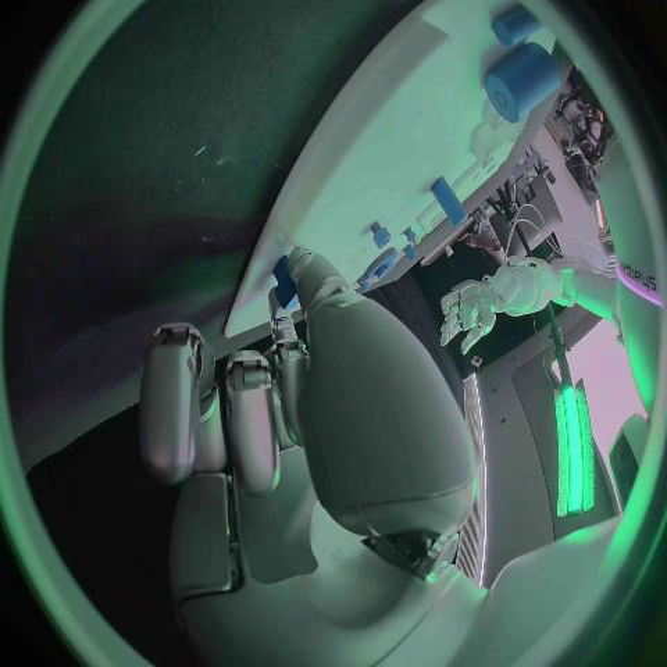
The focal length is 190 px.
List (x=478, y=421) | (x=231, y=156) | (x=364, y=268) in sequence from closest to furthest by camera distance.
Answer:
(x=231, y=156)
(x=364, y=268)
(x=478, y=421)

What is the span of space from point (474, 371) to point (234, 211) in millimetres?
3258

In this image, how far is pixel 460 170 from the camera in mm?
159

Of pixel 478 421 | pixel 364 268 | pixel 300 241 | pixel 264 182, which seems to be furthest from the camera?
pixel 478 421

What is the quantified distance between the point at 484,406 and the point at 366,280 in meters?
2.48

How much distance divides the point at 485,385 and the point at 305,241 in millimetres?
2941

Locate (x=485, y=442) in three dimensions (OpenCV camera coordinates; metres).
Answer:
(1.602, 0.892, 1.390)

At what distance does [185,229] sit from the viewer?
6.5cm

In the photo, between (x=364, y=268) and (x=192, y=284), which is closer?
(x=192, y=284)

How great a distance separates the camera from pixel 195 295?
3.99 inches

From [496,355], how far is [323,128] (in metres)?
3.28

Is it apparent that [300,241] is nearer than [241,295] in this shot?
Yes

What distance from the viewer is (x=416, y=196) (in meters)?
0.13

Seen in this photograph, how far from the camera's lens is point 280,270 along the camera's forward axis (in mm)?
126

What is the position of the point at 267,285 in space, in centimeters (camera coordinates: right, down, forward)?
(-4.9, -3.1, 14.3)

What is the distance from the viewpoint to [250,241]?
10.2 cm

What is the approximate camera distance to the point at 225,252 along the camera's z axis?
0.310ft

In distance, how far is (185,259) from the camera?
0.252 ft

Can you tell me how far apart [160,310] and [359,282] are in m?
0.28

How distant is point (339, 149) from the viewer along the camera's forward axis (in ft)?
0.21

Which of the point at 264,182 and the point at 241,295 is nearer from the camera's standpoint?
the point at 264,182

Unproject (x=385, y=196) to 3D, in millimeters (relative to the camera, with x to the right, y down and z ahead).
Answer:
(38, -73, 109)

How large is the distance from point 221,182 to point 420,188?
0.14m
